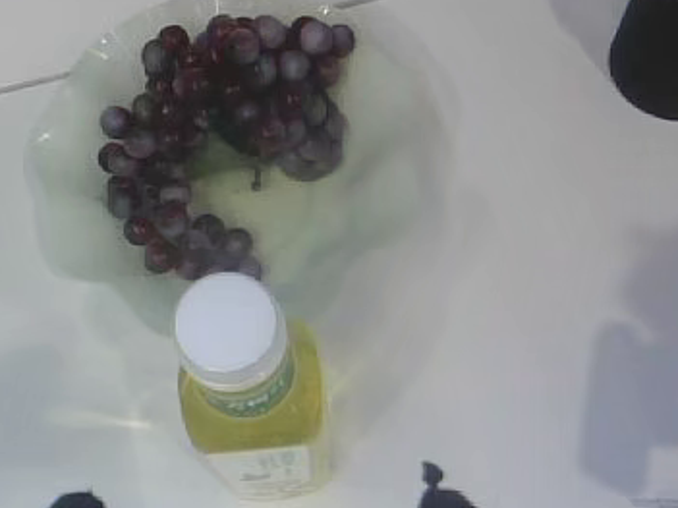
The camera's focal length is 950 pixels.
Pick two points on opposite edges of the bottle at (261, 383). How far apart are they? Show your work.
Physical size ≈ 6.0 cm
Endpoints: (181, 395), (321, 375)
Size in pixels = √((321 − 181)² + (395 − 375)²) = 141 px
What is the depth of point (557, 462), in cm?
50.8
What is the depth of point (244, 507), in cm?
52.1
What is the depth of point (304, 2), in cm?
58.7
